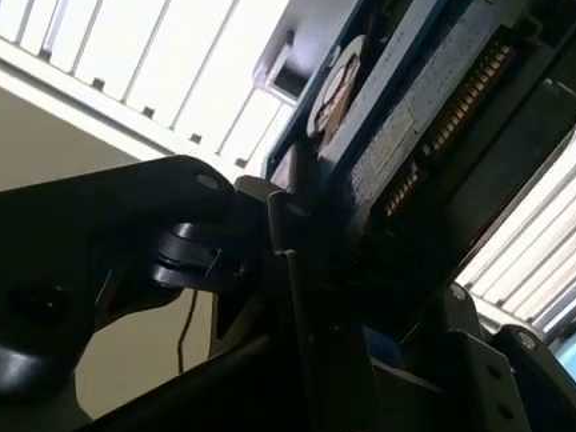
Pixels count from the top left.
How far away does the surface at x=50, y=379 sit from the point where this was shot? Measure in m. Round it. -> 0.07
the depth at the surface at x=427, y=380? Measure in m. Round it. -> 0.10
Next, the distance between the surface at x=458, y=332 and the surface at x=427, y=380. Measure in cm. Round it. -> 1
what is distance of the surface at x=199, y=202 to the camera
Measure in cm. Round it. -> 11
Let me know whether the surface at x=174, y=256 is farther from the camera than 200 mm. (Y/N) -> N.
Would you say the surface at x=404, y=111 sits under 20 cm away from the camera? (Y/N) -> Y.
